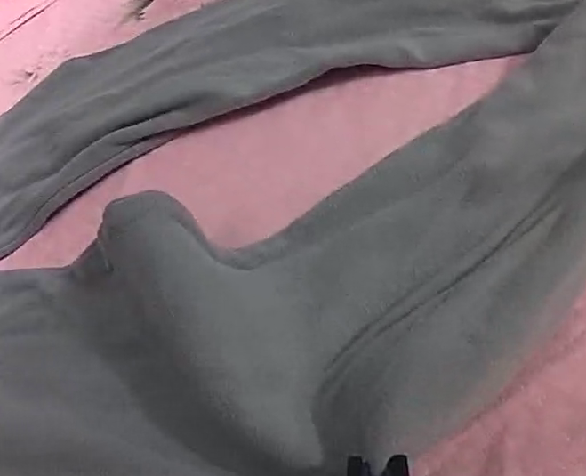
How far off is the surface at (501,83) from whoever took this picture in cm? 20.9 centimetres.
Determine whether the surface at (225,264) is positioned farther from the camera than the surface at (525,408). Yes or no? Yes.
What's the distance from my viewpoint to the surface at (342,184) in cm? 21.5 centimetres.
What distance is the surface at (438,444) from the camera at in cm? 14.6 centimetres.
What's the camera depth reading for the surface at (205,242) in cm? 20.0 centimetres.
